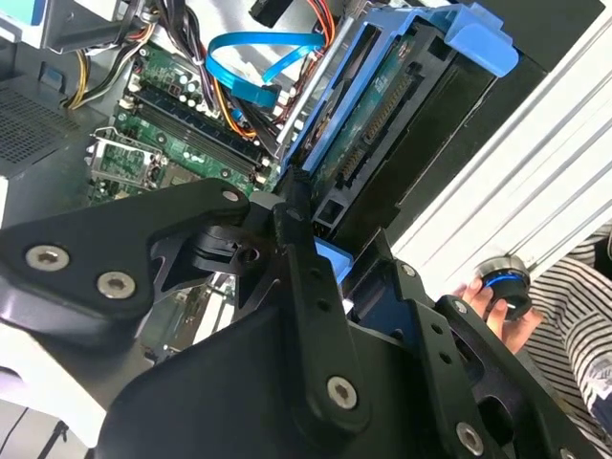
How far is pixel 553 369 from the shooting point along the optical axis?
2.394ft

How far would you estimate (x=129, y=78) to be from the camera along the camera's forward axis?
14.34 inches

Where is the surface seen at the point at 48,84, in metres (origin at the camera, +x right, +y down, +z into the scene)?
(-0.261, -0.146, 0.383)

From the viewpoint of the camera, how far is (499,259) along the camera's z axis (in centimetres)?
47.3

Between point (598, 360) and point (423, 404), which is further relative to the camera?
point (598, 360)

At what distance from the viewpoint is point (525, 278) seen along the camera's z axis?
1.520 ft

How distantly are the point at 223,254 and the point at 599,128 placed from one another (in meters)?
0.44

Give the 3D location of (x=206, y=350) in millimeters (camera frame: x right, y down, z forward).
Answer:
(-17, 22, 67)

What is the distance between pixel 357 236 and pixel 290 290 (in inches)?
2.27

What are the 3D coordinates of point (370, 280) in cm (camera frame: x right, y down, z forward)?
(2.2, 1.8, 12.6)

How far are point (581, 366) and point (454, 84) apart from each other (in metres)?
0.79

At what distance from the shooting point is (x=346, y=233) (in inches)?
5.25

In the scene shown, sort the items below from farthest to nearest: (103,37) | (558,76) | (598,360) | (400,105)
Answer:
(598,360) → (558,76) → (103,37) → (400,105)

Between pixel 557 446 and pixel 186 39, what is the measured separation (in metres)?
0.32

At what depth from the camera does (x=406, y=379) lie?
8.1 cm

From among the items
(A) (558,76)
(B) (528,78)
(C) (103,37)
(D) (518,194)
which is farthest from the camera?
(D) (518,194)

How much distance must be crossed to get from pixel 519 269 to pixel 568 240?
66mm

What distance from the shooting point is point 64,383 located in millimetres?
61

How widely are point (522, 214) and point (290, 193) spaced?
15.88 inches

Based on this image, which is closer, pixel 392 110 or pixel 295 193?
pixel 392 110

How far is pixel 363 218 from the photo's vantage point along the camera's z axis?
0.13 m

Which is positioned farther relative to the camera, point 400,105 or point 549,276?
point 549,276

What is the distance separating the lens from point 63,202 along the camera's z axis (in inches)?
15.58
